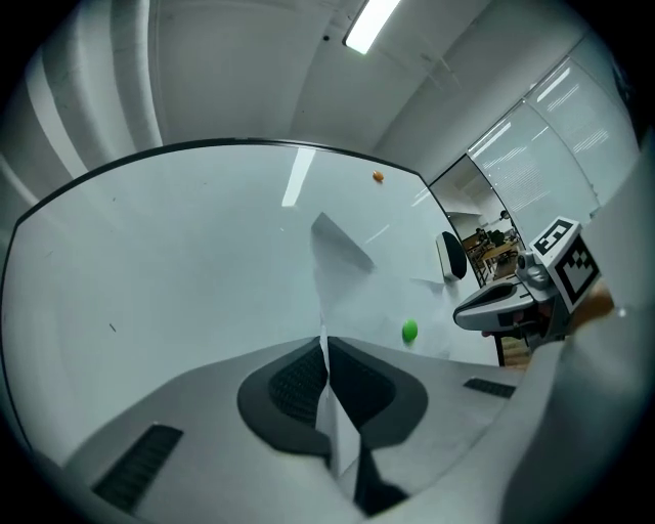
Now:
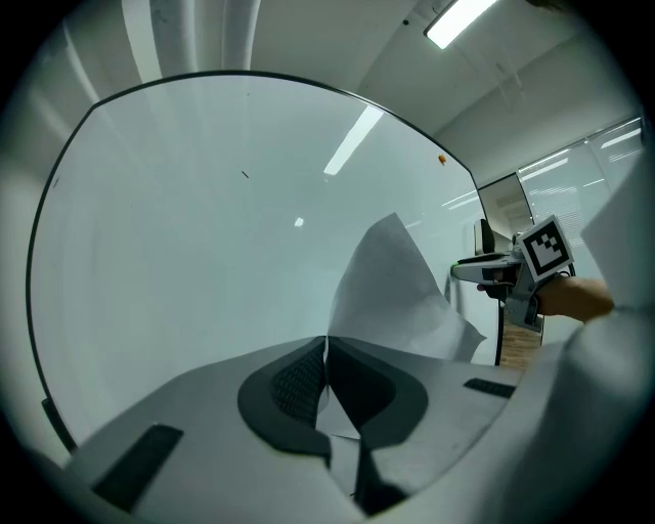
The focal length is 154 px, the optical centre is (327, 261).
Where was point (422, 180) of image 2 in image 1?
[347, 226]
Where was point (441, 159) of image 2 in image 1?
[377, 177]
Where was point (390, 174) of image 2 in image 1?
[288, 247]
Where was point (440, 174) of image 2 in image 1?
[378, 200]
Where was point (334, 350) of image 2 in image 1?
on the gripper
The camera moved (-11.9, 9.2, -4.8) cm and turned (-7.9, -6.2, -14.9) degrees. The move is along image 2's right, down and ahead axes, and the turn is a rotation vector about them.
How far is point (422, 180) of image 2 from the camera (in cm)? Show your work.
Match in image 1: (347, 226)
Lens distortion: too large to triangulate
Depth by eye ≈ 25.7 cm
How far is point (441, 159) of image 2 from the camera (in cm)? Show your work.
Match in image 1: (377, 177)
Lens distortion: too large to triangulate
Depth by eye ≈ 32.7 cm
